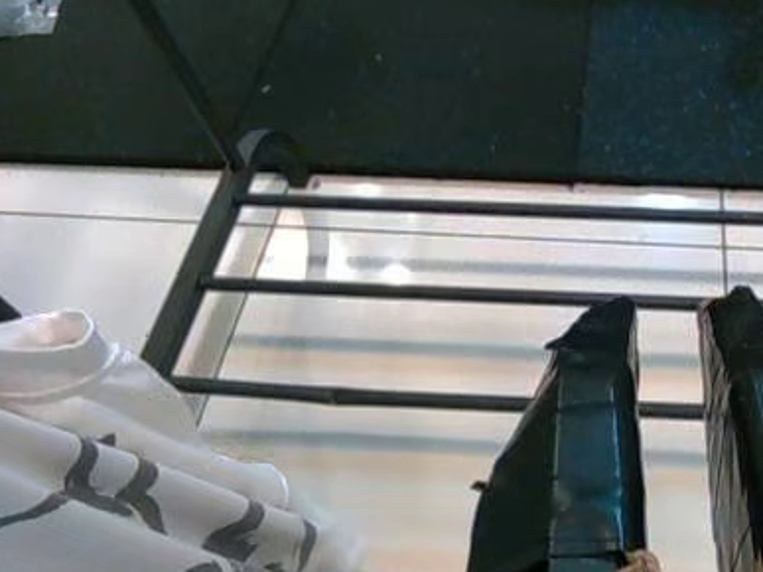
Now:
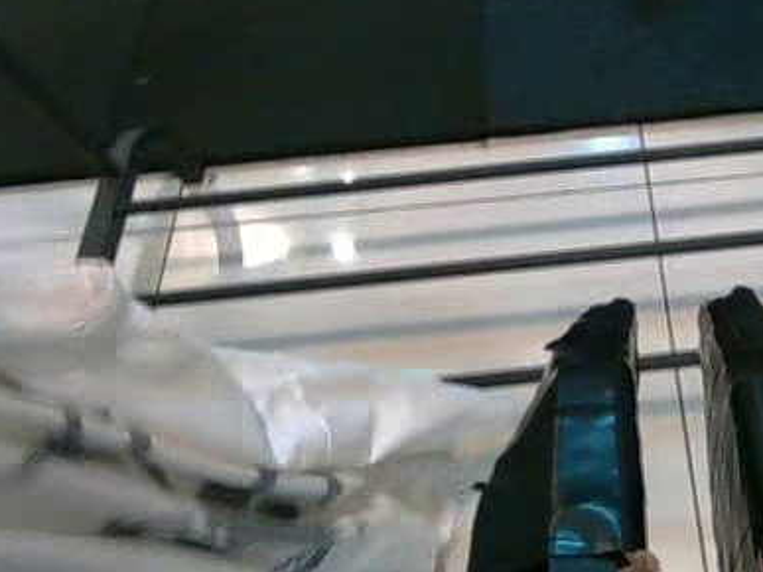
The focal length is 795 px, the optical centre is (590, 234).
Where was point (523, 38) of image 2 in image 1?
[620, 95]
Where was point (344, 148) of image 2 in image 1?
[440, 174]
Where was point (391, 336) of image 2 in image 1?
[462, 353]
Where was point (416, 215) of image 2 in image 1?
[500, 245]
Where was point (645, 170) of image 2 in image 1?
[722, 232]
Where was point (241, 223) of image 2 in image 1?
[338, 230]
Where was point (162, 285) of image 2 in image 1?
[258, 274]
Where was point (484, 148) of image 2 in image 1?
[572, 192]
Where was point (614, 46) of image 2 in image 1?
[705, 113]
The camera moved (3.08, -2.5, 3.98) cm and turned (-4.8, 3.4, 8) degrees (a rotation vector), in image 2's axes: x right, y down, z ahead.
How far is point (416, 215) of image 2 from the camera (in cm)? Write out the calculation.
In image 1: (500, 245)
Lens distortion: small
Without the rotation = (500, 245) rotated by (4.8, -3.4, -8) degrees = (450, 194)
Parallax in x = 450 − 416 = 34 px
Pixels from centre = 450 − 590 = -140 px
Depth = (focal length × move right − pixels from centre × move ahead) ÷ parallax = (795 × 3.08 − (-140) × 3.98) ÷ 34 = (2448.6 − (-557.2)) ÷ 34 = 3005.8 ÷ 34 = 88.4 cm
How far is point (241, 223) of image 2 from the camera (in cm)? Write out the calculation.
In image 1: (338, 230)
Lens distortion: small
Without the rotation = (338, 230) rotated by (4.8, -3.4, -8) degrees = (282, 202)
Parallax in x = 282 − 241 = 41 px
Pixels from centre = 282 − 590 = -308 px
Depth = (focal length × move right − pixels from centre × move ahead) ÷ parallax = (795 × 3.08 − (-308) × 3.98) ÷ 41 = (2448.6 − (-1225.84)) ÷ 41 = 3674.44 ÷ 41 = 89.6 cm
